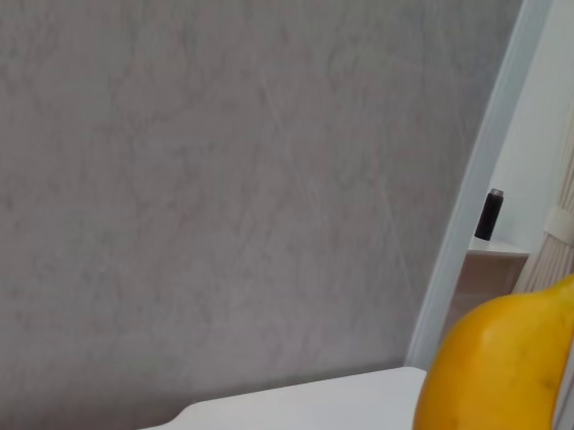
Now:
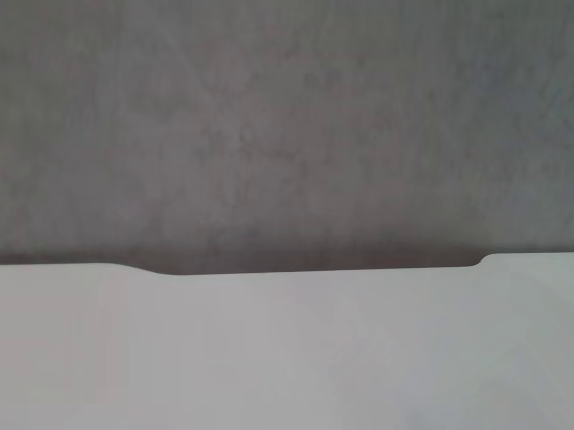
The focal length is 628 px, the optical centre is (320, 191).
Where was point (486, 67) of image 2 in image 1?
[172, 206]
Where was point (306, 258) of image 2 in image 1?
out of view
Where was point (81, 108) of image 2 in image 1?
out of view
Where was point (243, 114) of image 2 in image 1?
out of view
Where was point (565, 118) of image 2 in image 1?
[263, 252]
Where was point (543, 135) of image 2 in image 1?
[242, 271]
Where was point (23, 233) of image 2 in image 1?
out of view
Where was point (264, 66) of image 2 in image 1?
out of view
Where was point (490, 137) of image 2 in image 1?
[183, 278]
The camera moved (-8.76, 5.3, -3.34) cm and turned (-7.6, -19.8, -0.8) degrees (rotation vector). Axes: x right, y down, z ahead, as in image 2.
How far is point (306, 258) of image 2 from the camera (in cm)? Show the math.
In image 1: out of view, so can't triangulate
Estimated depth ≈ 57.7 cm
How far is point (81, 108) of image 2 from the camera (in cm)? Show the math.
In image 1: out of view, so can't triangulate
Estimated depth ≈ 43.8 cm
